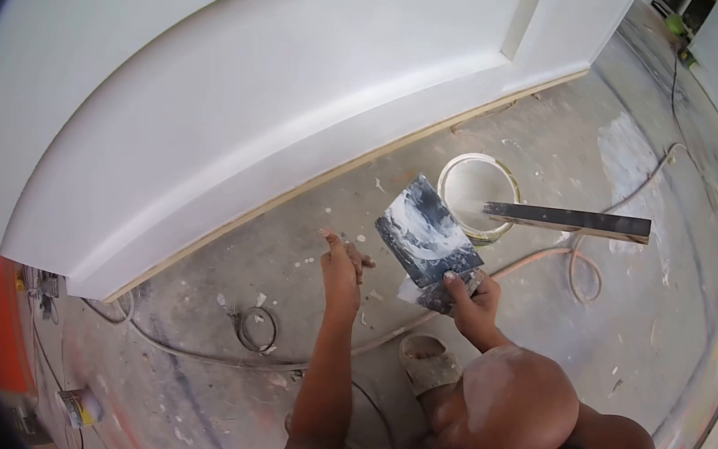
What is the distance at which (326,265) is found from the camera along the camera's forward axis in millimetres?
436

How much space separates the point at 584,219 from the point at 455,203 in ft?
0.937

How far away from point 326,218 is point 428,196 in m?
0.364

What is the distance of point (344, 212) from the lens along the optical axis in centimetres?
68.3

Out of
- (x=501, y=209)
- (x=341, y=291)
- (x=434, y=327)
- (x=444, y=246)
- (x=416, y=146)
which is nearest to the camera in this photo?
(x=444, y=246)

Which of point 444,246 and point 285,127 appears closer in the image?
point 444,246

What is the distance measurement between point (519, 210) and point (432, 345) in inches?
13.54

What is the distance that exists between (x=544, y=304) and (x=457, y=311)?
1.358ft

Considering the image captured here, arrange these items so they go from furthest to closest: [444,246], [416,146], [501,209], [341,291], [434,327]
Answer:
[416,146]
[434,327]
[501,209]
[341,291]
[444,246]

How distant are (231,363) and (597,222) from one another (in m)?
0.809

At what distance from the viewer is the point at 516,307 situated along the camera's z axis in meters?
0.588

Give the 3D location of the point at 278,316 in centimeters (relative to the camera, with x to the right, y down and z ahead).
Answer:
(-19.6, 22.3, 62.3)

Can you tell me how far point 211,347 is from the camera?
60.5 centimetres

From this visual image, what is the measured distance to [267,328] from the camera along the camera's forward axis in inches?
24.16

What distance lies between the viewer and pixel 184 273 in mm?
656

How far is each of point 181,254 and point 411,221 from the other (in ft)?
1.852

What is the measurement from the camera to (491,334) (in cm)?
35.3

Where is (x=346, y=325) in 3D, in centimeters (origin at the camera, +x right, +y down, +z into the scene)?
(-2.1, 16.0, 41.6)

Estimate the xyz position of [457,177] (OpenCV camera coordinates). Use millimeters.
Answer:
(222, -105, 590)

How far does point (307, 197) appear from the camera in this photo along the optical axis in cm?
69.4

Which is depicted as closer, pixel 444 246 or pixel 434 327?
pixel 444 246

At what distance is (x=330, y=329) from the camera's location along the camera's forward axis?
397 millimetres

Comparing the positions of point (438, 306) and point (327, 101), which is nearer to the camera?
point (438, 306)
